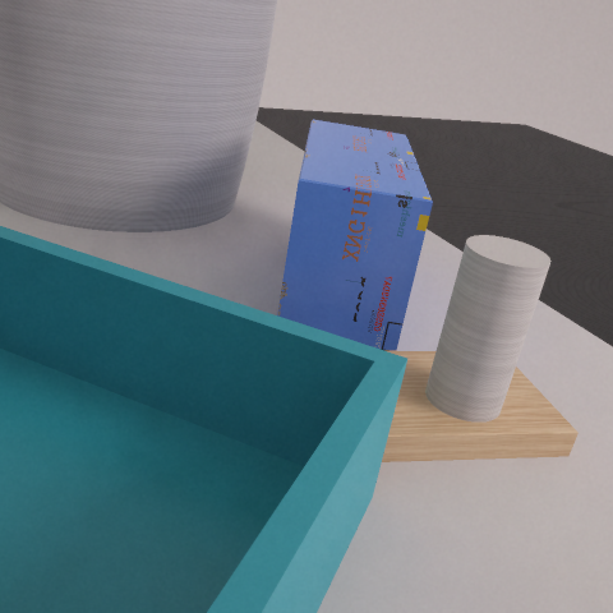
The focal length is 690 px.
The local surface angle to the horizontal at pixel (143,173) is 83 degrees.
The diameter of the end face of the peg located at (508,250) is 32 mm.
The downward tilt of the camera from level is 25 degrees.
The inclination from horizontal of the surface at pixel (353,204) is 90 degrees.
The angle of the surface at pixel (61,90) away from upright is 4 degrees.
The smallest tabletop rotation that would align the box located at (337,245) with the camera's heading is 2 degrees.
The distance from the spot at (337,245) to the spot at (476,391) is 93 mm.
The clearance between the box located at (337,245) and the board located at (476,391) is 14 mm.
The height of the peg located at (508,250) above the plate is 68 mm.
